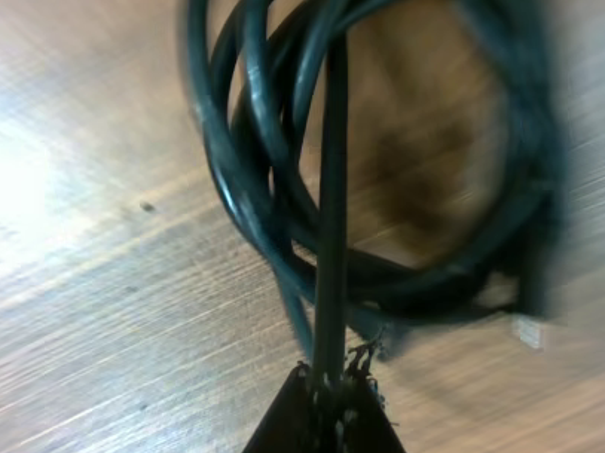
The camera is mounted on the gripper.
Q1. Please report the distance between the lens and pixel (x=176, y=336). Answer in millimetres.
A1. 172 millimetres

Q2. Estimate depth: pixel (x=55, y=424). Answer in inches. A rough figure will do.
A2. 7 inches

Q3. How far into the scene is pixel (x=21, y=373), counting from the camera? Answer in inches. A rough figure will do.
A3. 7 inches

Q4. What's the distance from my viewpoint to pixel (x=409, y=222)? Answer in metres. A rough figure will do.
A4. 0.17 metres

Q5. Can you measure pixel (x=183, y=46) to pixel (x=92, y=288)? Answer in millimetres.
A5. 84 millimetres

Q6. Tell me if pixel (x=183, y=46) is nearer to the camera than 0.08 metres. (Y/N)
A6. N

